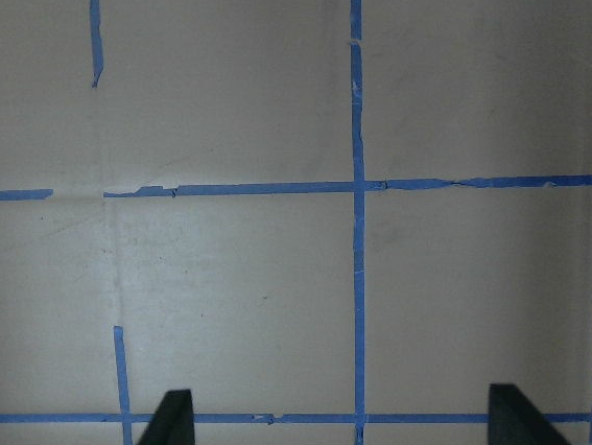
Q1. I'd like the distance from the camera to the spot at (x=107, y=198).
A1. 0.481 m

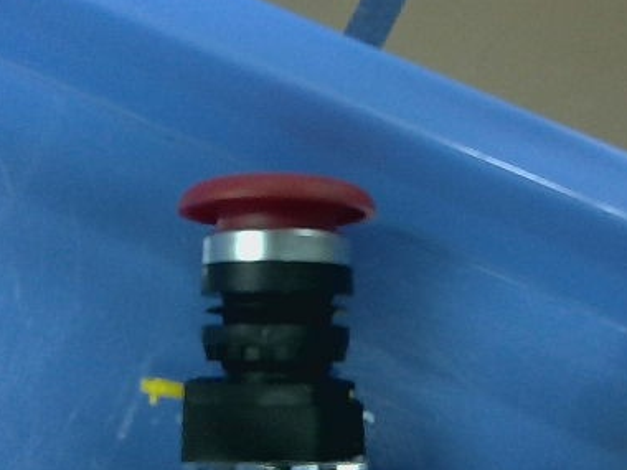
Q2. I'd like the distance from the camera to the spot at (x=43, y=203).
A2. 0.172 m

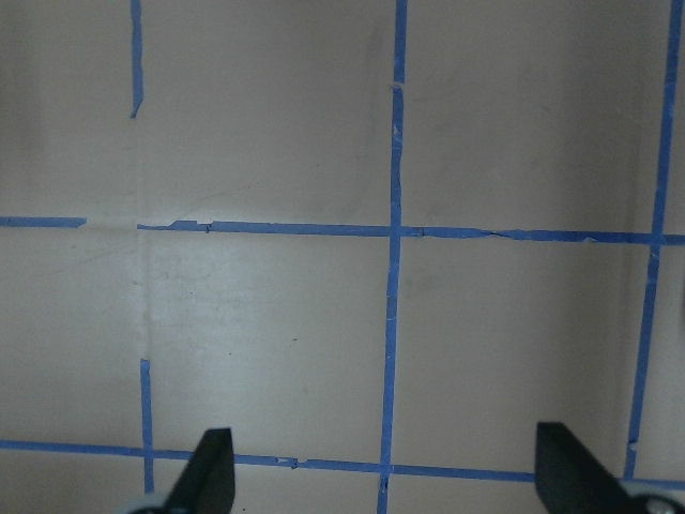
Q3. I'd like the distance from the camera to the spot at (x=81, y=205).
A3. 0.486 m

